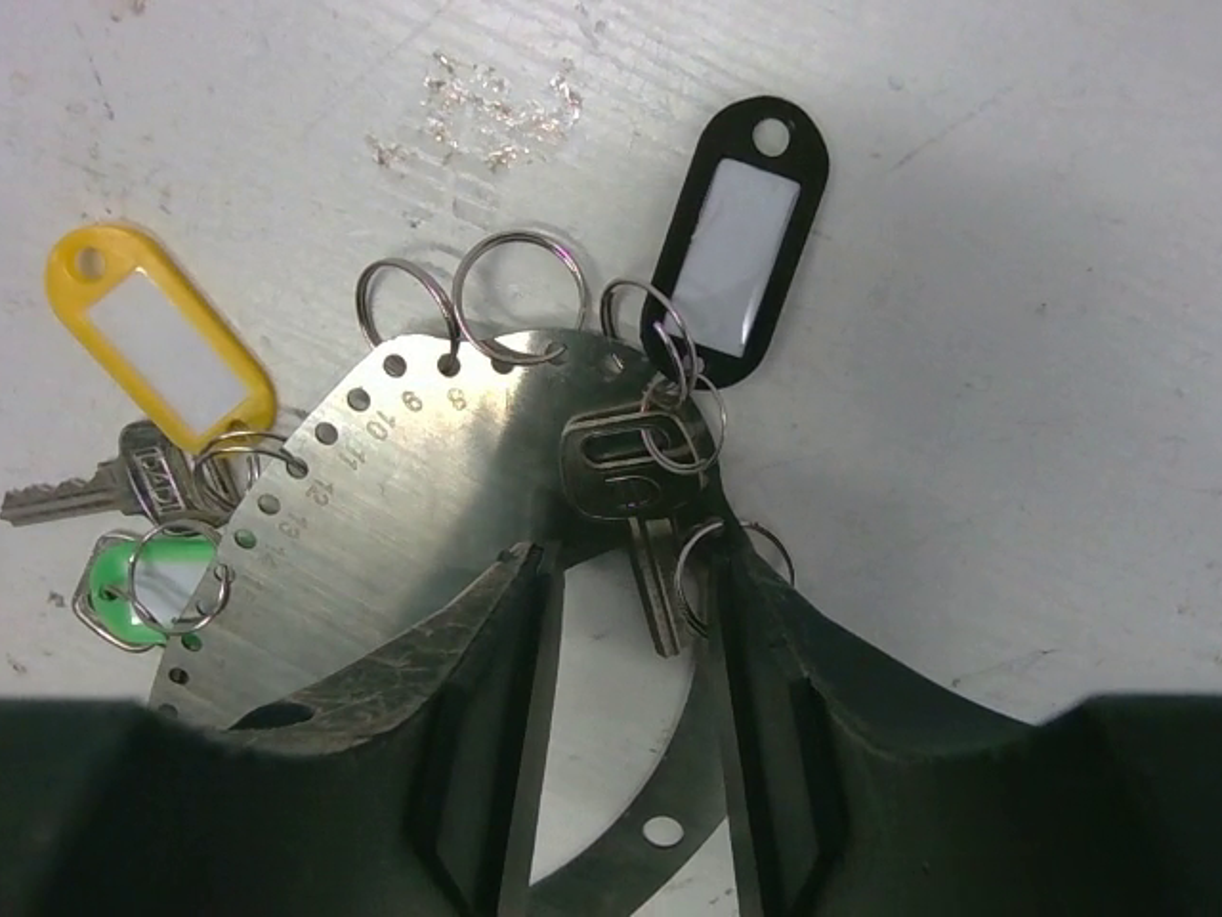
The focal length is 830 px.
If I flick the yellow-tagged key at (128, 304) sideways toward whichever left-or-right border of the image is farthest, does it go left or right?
Right

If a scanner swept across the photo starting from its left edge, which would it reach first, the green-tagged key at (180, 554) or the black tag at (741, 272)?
The green-tagged key

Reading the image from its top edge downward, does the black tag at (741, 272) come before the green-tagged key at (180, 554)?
Yes

